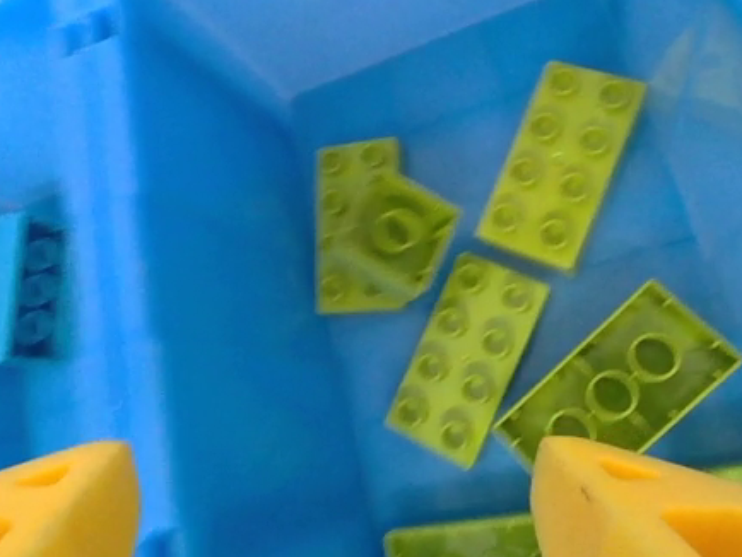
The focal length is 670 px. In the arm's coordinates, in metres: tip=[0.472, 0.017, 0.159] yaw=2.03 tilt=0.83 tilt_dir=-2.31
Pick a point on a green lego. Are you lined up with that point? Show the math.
Green lego: pixel (582, 111)
Going straight down, the gripper lands at: (491, 446)
Offset right in the picture ≈ 0.039 m
Offset up in the picture ≈ 0.102 m
Picture right, in the arm's axes = (cos(yaw), sin(yaw)) = (cos(2.03), sin(2.03)) = (-0.443, 0.896)
Picture up, in the arm's axes = (-sin(yaw), cos(yaw)) = (-0.896, -0.443)
Move = offset right · picture right + offset up · picture up = 0.039 · (-0.443, 0.896) + 0.102 · (-0.896, -0.443) = (-0.109, -0.010) m
Target = tip + move = (0.472, 0.017) + (-0.109, -0.010) = (0.363, 0.007) m
Length of the move = √((-0.109)² + (-0.010)²) = 0.109 m
Lined up (within 0.02 m)? 0.109 ≥ 0.02, so no
